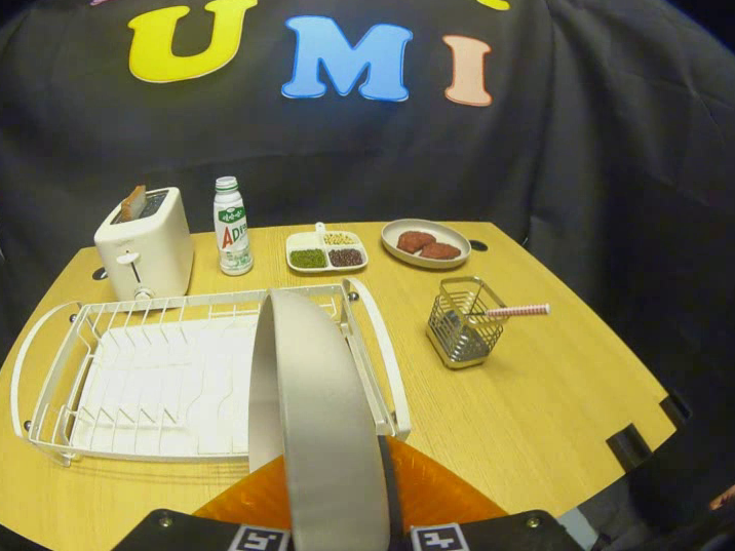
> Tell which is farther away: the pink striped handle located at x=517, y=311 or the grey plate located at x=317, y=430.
The pink striped handle is deeper.
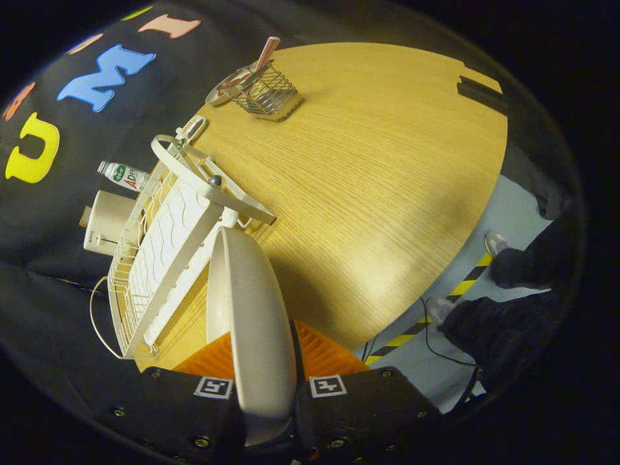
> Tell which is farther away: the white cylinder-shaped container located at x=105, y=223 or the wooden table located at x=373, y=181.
The white cylinder-shaped container is deeper.
